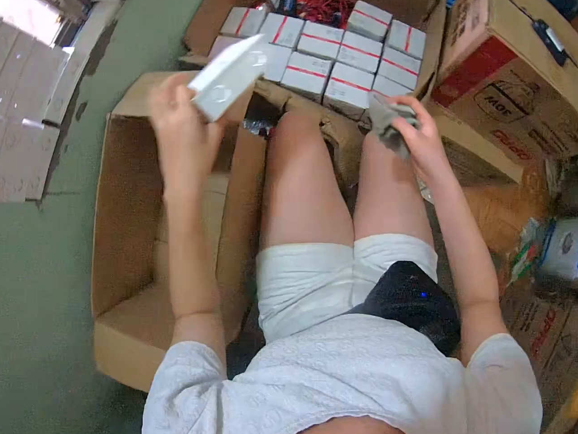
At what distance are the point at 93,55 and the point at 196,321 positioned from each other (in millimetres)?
498

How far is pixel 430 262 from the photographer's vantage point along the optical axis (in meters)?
0.484

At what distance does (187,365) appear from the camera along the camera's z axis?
25.5 centimetres

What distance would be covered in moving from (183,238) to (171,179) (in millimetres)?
75

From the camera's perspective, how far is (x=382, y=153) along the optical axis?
21.84 inches

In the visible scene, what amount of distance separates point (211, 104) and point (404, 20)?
79.3 centimetres

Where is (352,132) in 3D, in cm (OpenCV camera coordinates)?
(16.5, -21.5, 67.4)

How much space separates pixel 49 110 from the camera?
0.998 ft

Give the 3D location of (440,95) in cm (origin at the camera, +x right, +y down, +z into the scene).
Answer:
(39.7, -30.8, 58.8)

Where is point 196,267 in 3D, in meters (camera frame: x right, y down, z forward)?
(-0.119, 0.066, 0.342)

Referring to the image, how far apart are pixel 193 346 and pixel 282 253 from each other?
0.257 meters

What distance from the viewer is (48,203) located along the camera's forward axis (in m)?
0.382

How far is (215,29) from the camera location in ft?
2.161

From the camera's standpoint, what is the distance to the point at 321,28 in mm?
695

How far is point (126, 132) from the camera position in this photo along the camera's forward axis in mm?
496

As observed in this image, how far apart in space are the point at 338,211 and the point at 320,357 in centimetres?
32.7

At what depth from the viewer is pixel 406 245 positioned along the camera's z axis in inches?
19.26
